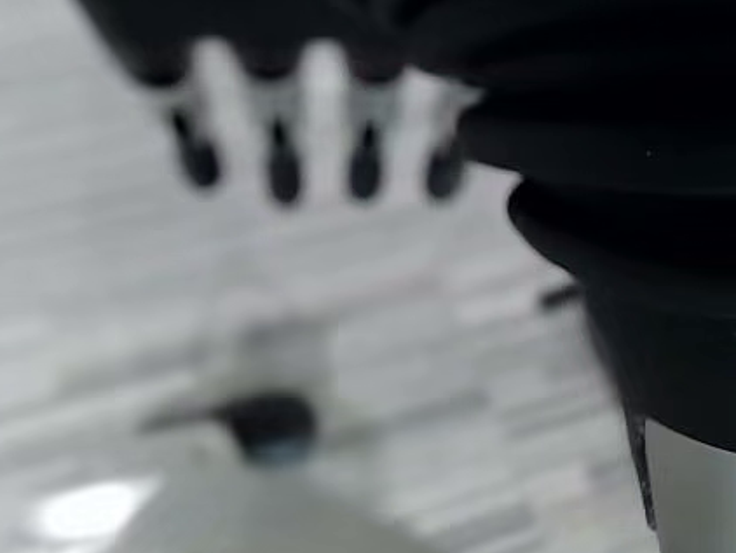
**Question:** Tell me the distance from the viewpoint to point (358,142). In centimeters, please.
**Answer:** 17.4

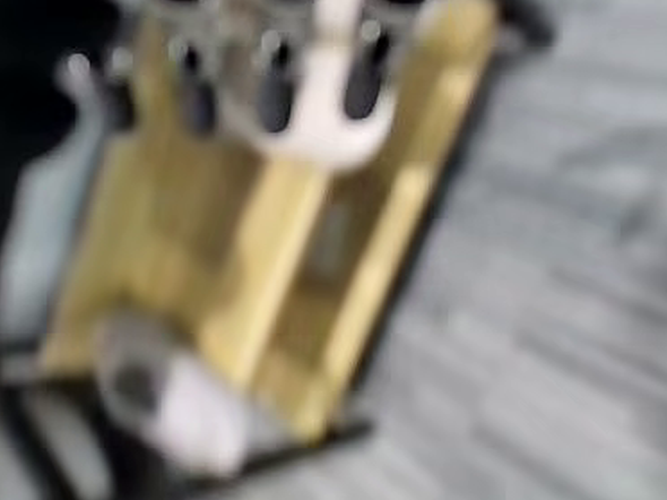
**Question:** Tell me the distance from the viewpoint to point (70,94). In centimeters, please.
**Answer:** 11.7

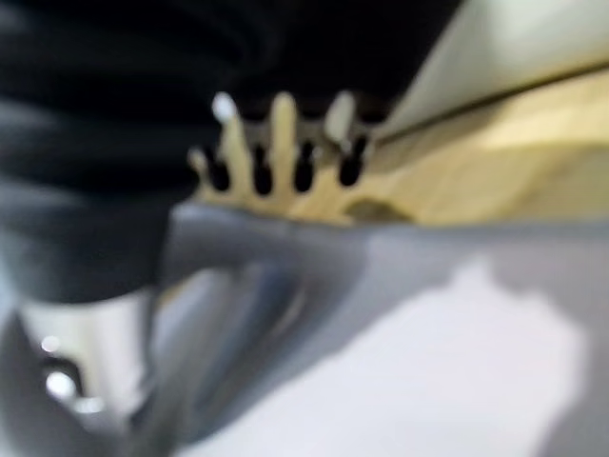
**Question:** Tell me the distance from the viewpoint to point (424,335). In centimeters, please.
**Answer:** 9.6

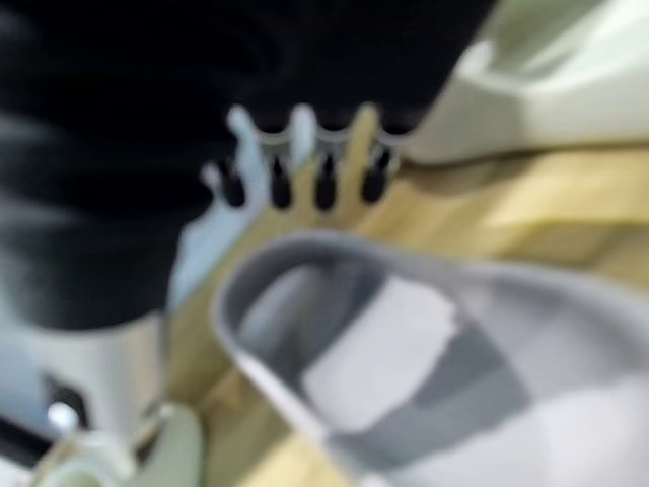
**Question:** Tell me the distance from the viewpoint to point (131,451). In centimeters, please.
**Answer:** 18.0

